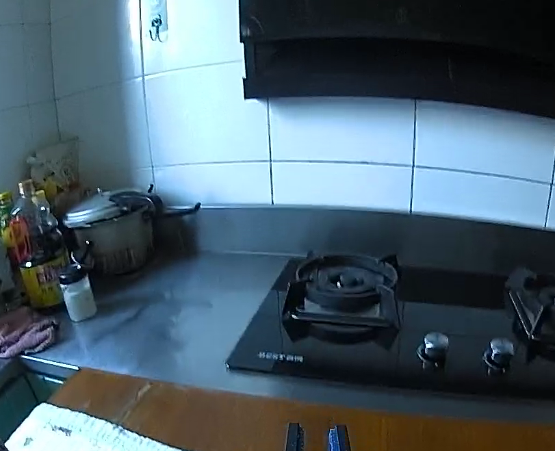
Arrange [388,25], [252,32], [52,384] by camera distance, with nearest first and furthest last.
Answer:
[52,384]
[388,25]
[252,32]

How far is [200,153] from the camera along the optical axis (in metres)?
1.05

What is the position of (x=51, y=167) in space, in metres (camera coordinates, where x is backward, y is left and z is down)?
(-1.061, 0.627, -0.196)

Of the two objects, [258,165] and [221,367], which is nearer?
[221,367]

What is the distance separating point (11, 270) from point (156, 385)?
1.779 feet

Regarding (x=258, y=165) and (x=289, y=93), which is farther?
(x=258, y=165)

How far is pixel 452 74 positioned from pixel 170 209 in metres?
0.70

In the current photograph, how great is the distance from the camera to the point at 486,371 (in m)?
0.56

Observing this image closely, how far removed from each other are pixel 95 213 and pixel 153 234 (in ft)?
0.73

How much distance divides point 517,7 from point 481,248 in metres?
0.55

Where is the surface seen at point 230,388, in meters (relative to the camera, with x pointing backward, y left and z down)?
(-0.567, 0.070, 0.229)

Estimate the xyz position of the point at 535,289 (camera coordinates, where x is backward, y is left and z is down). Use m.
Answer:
(-0.709, -0.503, 0.101)

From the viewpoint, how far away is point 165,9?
3.107 ft

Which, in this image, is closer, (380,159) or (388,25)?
(388,25)

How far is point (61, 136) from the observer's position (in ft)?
3.76

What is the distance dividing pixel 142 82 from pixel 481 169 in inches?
33.42

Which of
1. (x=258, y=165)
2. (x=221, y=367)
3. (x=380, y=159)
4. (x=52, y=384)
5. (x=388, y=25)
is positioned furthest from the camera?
(x=258, y=165)

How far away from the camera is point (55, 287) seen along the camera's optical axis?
0.81 metres

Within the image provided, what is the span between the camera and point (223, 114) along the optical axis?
3.280ft

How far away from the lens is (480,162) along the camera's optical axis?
2.822ft

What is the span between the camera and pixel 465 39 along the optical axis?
2.340 ft

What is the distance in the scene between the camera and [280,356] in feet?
2.08

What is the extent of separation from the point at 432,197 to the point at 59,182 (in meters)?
0.98
